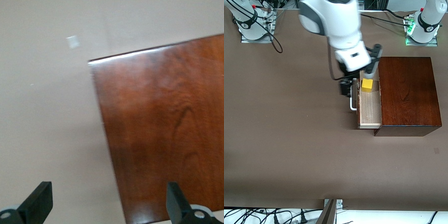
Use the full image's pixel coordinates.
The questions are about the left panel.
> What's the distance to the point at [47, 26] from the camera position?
53 centimetres
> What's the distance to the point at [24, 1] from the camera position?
52 centimetres
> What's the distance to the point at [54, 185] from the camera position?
61 centimetres
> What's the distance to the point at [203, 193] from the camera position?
38 centimetres
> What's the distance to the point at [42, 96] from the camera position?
56 centimetres
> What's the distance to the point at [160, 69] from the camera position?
34 centimetres
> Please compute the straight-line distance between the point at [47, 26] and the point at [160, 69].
36 centimetres
